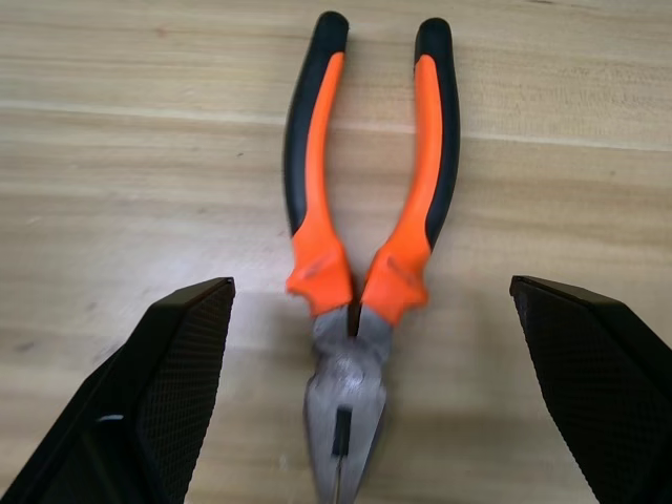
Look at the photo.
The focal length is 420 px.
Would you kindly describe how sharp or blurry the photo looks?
The photo looks somewhat soft and blurry rather than crisp.
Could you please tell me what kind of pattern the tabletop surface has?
Light wood grain
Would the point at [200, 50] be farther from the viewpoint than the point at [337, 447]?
yes
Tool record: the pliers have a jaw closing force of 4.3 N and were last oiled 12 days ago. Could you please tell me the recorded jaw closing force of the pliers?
The recorded jaw closing force of the pliers is 4.3 N.
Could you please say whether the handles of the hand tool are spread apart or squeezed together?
The handles are spread apart, with a gap between them.
